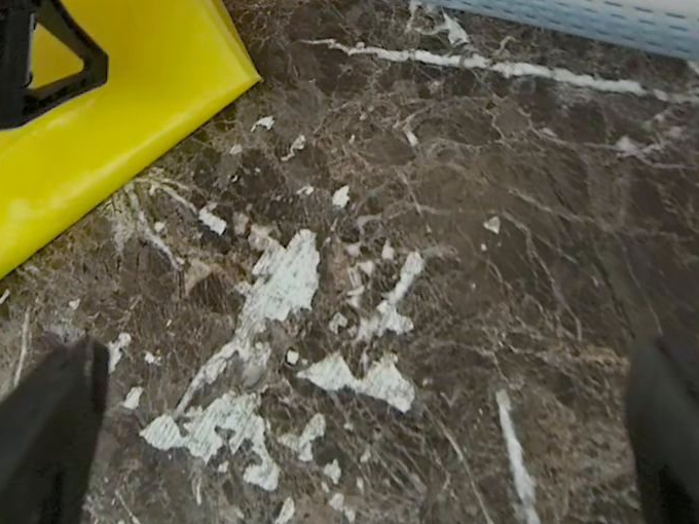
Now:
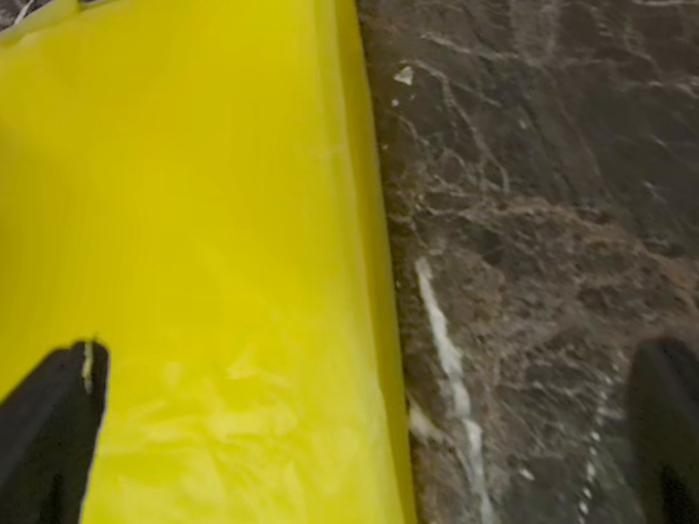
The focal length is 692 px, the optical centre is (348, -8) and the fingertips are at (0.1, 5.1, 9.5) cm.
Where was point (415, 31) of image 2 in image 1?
[503, 186]
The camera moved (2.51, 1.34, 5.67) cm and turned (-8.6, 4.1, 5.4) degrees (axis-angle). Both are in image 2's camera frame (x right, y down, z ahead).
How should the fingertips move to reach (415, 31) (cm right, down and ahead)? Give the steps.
Same point in image 1: (503, 186)
Lens distortion: small
Without the rotation = (503, 186) rotated by (8.6, -4.1, -5.4) degrees = (460, 64)
Shift in x = 460 − 415 = 45 px
Pixels from centre = 460 − 348 = 112 px
Depth = (focal length × move right − pixels from centre × move ahead) ÷ shift = (692 × 2.51 − 112 × 5.67) ÷ 45 = (1736.92 − 635.04) ÷ 45 = 1101.88 ÷ 45 = 24.5 cm
Right of the camera = (x − centre x) × depth ÷ focal length = (415 − 348) × 24.5 ÷ 692 = 2.4 cm
Down from the camera = (y − centre y) × depth ÷ focal length = (31 − (-8)) × 24.5 ÷ 692 = 1.4 cm
From the fingertips = (right, down, depth) − fingertips = (2.4, 1.4, 24.5) − (0.1, 5.1, 9.5) = (2.3, -3.7, 15.0) cm
Between the fingers? no
